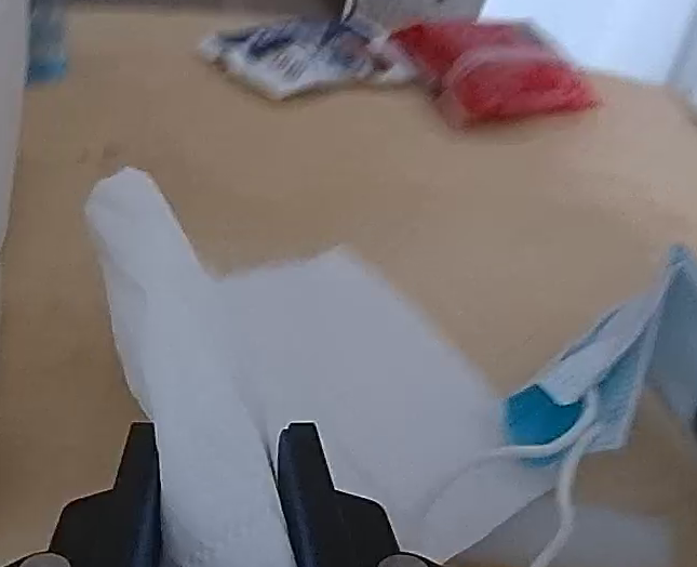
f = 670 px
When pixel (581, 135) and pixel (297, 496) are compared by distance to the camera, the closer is pixel (297, 496).
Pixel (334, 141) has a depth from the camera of 30.7 cm.
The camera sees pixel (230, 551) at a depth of 8.9 cm.
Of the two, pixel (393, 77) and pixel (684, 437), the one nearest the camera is pixel (684, 437).
